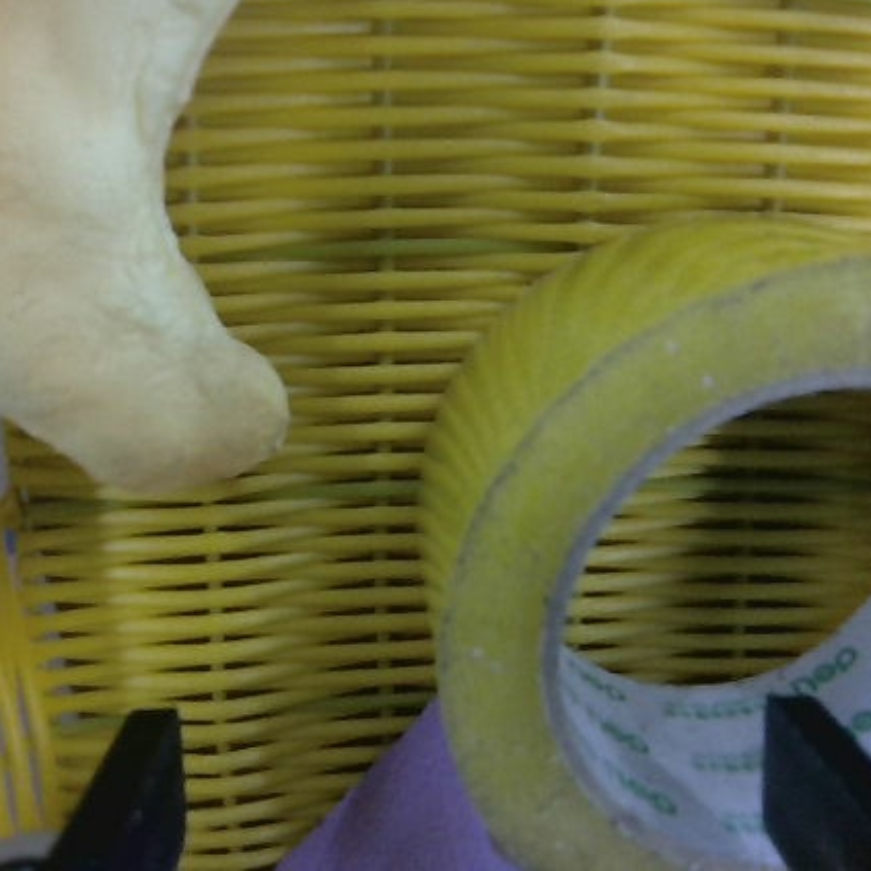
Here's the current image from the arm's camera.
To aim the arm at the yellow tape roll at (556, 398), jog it 0.9 centimetres right and 5.9 centimetres up.
